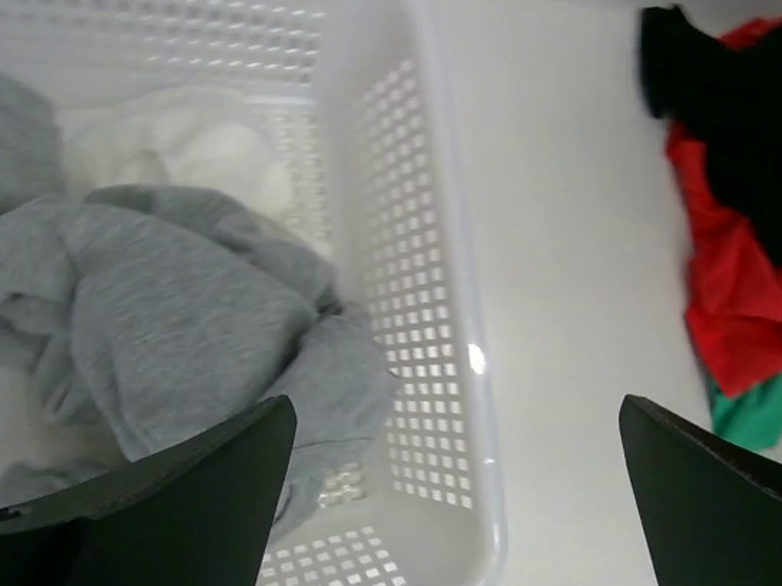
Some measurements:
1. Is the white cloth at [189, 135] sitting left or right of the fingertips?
Confirmed: left.
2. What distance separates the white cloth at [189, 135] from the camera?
0.288 m.
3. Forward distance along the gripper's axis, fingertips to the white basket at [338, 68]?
Roughly 0.259 m.
